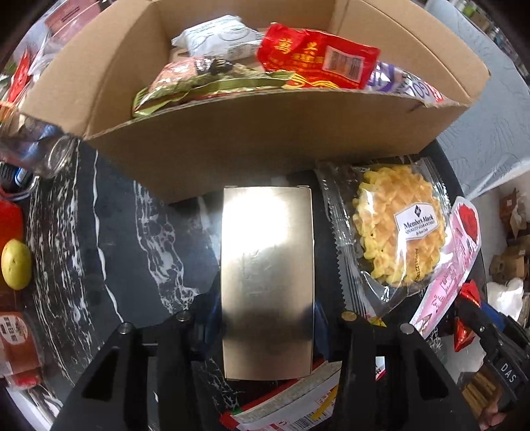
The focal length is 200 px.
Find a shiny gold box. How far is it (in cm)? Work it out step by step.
Location: (267, 282)
Edge pixels: (221, 283), (314, 283)
Apparent size = 314 − 221 = 93 px
Actual size ≈ 4.3 cm
Distance from the camera = focal length × actual size ÷ apparent size = 200 × 4.3 ÷ 93 = 9.2 cm
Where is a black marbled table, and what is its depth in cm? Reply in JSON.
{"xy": [109, 232], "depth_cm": 12.9}
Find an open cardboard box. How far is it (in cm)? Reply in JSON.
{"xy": [258, 146], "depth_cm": 8.9}
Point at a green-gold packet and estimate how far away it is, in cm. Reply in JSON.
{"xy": [199, 88], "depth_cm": 9.8}
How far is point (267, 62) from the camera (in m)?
0.12
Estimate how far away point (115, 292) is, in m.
0.12
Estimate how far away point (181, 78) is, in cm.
9.3
